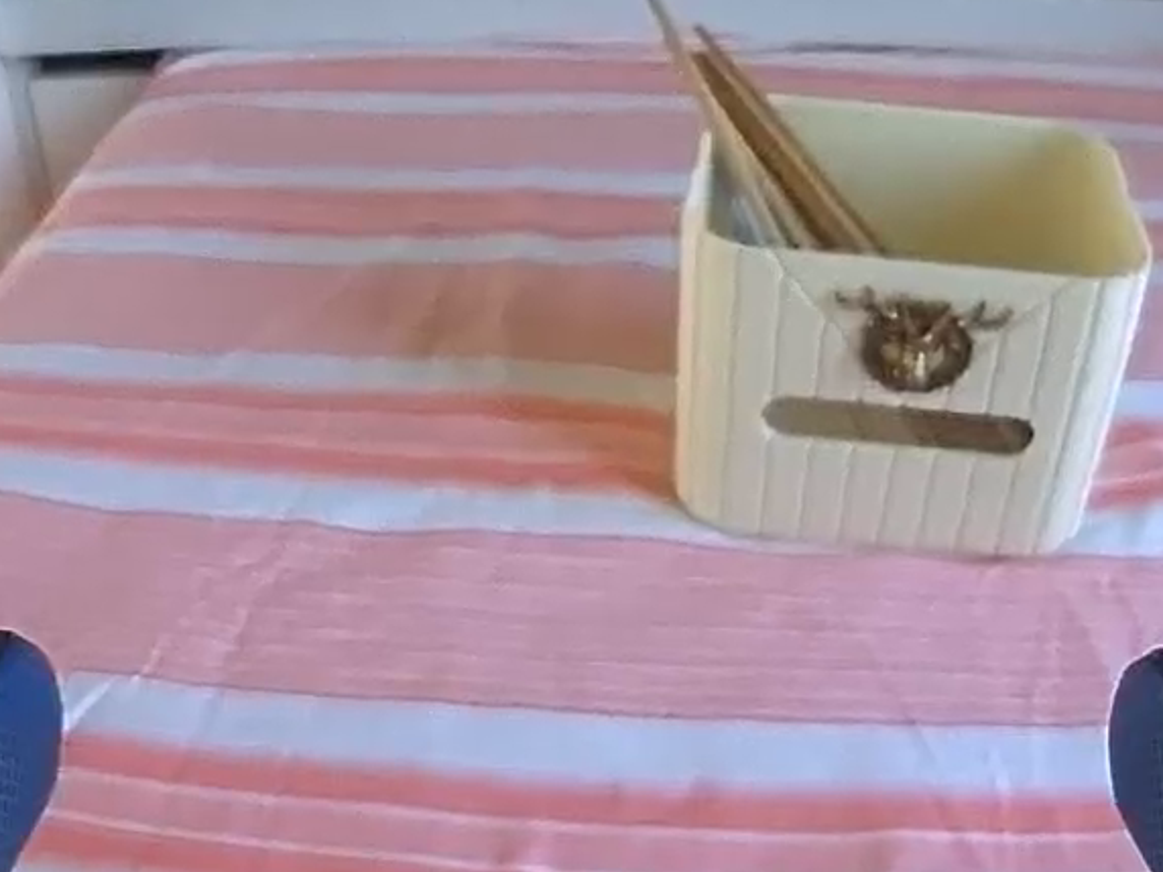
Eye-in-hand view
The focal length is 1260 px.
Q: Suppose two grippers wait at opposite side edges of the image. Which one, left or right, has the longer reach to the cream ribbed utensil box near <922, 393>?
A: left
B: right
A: A
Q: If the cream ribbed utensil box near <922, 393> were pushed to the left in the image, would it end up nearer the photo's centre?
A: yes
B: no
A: A
